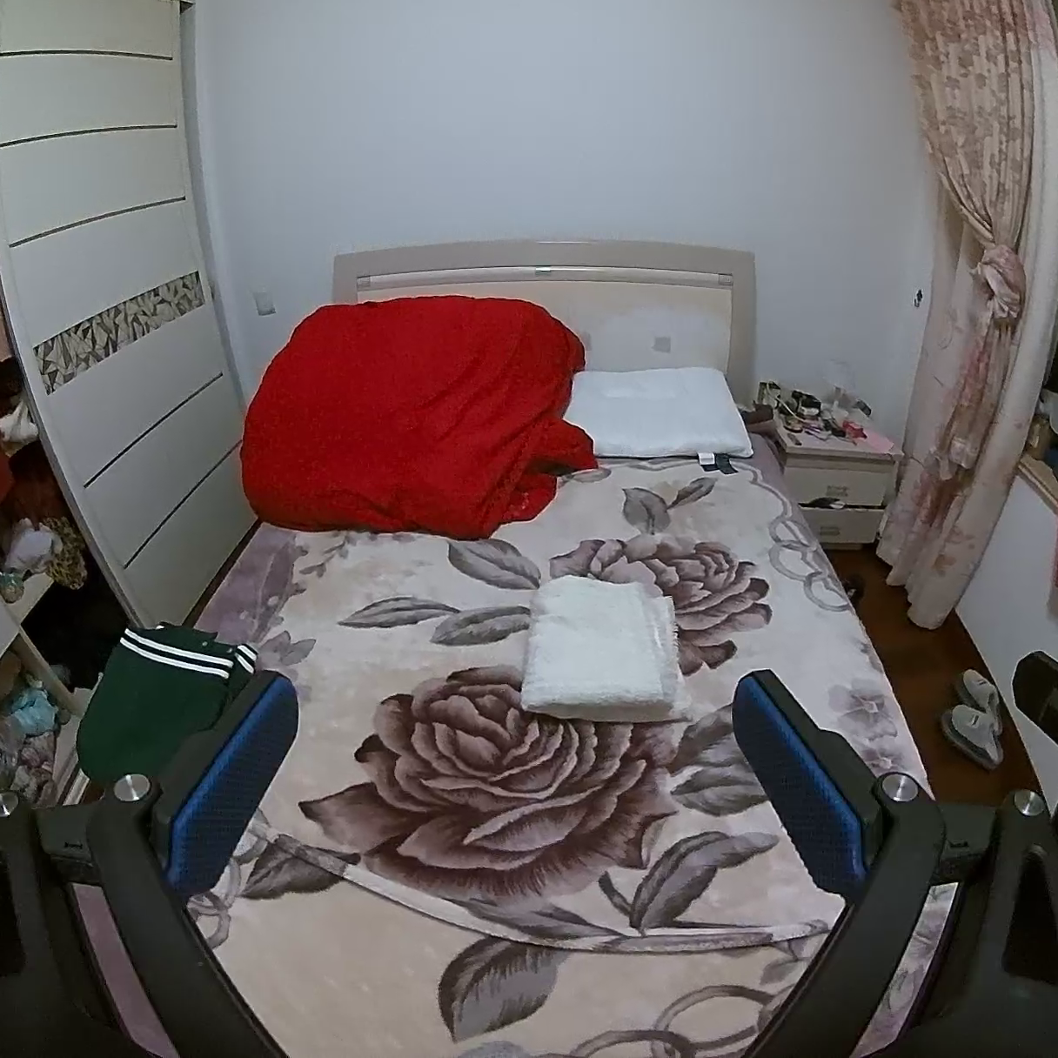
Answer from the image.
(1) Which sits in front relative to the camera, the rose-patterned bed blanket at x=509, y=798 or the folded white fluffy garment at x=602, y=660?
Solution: the rose-patterned bed blanket
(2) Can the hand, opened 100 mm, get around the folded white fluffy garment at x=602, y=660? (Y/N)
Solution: N
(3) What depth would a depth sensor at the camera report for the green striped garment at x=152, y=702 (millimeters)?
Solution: about 701 mm
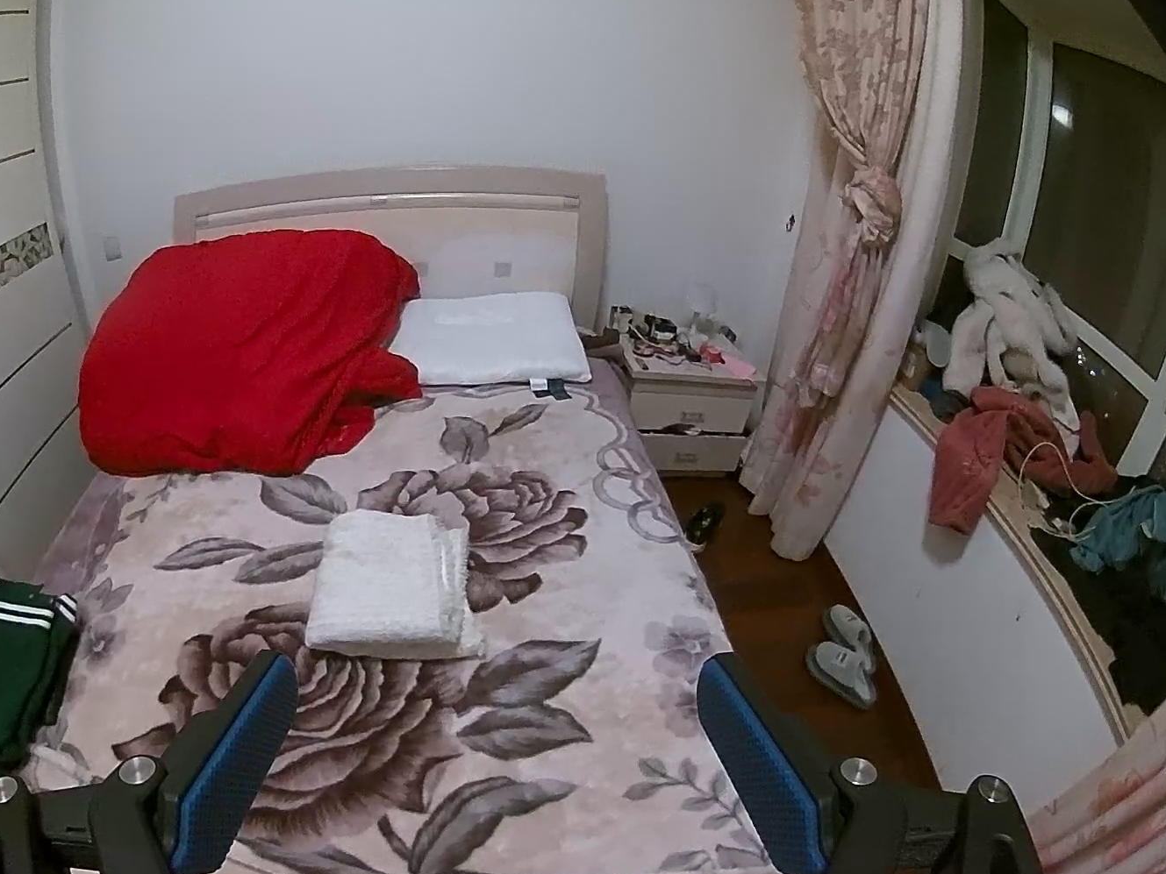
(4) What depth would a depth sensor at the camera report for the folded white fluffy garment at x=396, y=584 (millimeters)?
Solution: about 852 mm
